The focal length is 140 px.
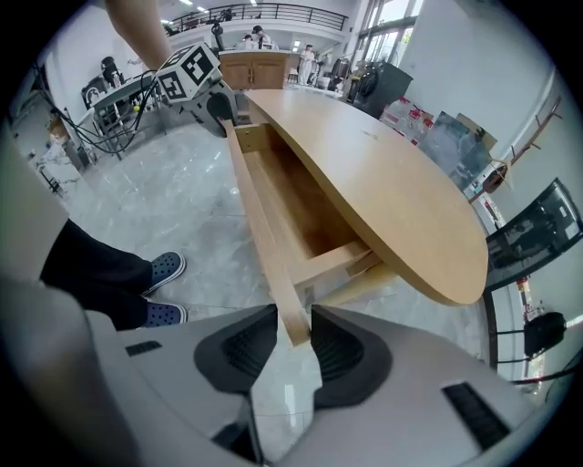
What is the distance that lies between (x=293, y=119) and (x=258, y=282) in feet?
1.670

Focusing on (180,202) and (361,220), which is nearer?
(361,220)

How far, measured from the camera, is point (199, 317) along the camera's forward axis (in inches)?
15.89

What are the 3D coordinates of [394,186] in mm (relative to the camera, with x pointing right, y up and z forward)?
(126, 62, 143)

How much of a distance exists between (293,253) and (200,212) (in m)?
0.663

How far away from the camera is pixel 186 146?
0.952 meters

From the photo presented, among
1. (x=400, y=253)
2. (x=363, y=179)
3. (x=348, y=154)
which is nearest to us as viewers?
(x=400, y=253)

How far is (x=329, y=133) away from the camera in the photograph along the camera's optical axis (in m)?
0.194

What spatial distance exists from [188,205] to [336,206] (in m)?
0.806

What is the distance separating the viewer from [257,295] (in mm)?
476

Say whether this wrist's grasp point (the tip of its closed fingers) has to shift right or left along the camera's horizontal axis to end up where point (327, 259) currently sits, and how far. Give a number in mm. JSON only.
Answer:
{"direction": "right", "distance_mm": 42}

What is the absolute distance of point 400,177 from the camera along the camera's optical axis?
6.32 inches

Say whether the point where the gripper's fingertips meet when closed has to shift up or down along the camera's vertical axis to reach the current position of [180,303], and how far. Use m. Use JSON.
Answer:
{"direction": "down", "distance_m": 0.205}

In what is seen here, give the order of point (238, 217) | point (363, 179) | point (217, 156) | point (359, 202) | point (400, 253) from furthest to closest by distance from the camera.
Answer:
point (217, 156) > point (238, 217) > point (363, 179) > point (359, 202) > point (400, 253)

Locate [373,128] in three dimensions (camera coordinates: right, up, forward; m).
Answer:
(0.231, 0.313, 0.303)

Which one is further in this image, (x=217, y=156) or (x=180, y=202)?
(x=217, y=156)

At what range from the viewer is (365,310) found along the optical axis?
49.5 cm

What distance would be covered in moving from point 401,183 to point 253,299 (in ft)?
1.726

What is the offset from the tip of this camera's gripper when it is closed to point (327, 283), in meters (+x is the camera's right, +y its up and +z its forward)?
(0.146, -0.136, 0.427)

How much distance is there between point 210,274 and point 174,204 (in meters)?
0.495

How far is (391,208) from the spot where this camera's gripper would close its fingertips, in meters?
0.133

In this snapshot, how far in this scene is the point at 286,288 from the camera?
0.355ft

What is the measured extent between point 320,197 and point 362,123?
0.306 m

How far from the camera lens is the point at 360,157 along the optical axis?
0.165 meters

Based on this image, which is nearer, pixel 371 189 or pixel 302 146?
pixel 371 189

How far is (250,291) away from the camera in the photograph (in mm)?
482

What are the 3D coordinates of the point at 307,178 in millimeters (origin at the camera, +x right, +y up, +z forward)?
(27, 108, 243)
